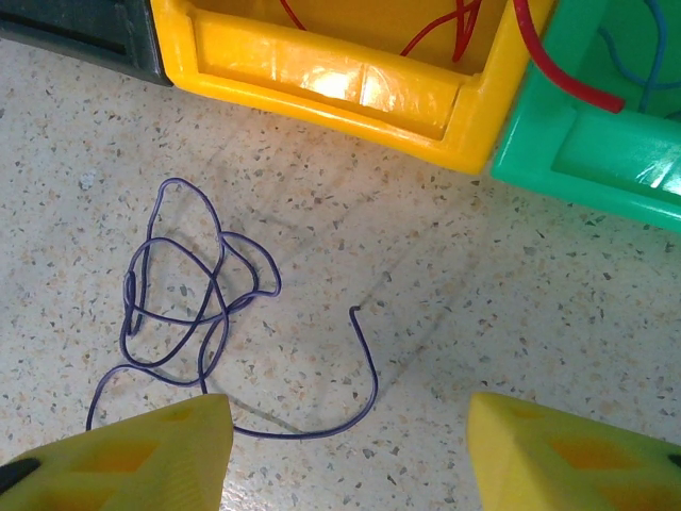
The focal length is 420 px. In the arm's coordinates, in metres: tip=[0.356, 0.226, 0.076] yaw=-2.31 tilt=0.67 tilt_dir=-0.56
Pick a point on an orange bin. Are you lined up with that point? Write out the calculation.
Orange bin: at (338, 75)
Where the gripper would land, going straight down: (372, 386)
Offset right in the image ≈ -0.004 m
Offset up in the image ≈ 0.099 m
Image right, in the arm's axes = (cos(yaw), sin(yaw)) = (cos(-2.31), sin(-2.31)) = (-0.674, -0.739)
Image up, in the arm's axes = (-sin(yaw), cos(yaw)) = (0.739, -0.674)
Move = offset right * image right + offset up * image up = -0.004 * (-0.674, -0.739) + 0.099 * (0.739, -0.674) = (0.076, -0.064) m
Goal = tip + move = (0.356, 0.226) + (0.076, -0.064) = (0.432, 0.162) m
Distance to move = sqrt(0.076^2 + (-0.064)^2) = 0.099 m
Lined up (within 0.02 m)? 0.099 >= 0.02, so no
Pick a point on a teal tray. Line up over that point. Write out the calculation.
Teal tray: at (572, 151)
Where the gripper would land, going straight down: (372, 386)
Offset right in the image ≈ 0.062 m
Offset up in the image ≈ 0.067 m
Image right, in the arm's axes = (cos(yaw), sin(yaw)) = (cos(-2.31), sin(-2.31)) = (-0.674, -0.739)
Image up, in the arm's axes = (-sin(yaw), cos(yaw)) = (0.739, -0.674)
Move = offset right * image right + offset up * image up = 0.062 * (-0.674, -0.739) + 0.067 * (0.739, -0.674) = (0.008, -0.091) m
Goal = tip + move = (0.356, 0.226) + (0.008, -0.091) = (0.364, 0.135) m
Distance to move = sqrt(0.008^2 + (-0.091)^2) = 0.091 m
Lined up before the move (within 0.02 m)? 0.091 >= 0.02, so no
